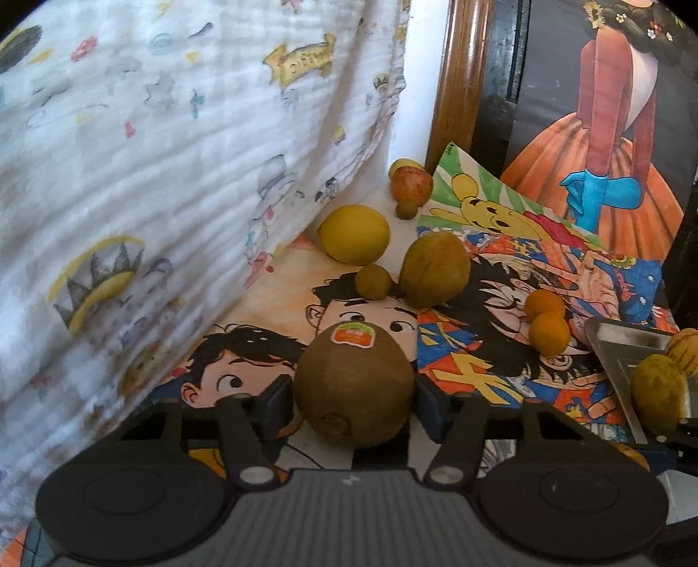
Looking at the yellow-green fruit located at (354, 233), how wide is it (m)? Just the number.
0.061
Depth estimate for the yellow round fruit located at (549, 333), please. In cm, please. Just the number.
20.7
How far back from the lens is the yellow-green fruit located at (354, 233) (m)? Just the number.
0.266
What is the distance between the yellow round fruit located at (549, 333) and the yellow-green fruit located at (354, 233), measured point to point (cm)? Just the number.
17.5
